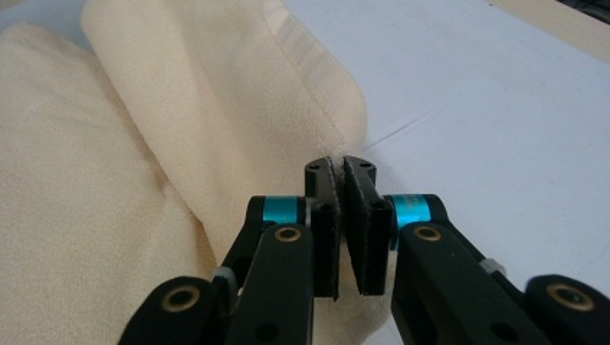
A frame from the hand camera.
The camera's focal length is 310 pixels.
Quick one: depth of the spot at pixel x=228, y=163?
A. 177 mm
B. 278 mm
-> A. 177 mm
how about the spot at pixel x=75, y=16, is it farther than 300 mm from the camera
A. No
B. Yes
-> B. Yes
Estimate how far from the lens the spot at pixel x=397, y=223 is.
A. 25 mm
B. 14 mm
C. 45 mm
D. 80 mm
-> D. 80 mm
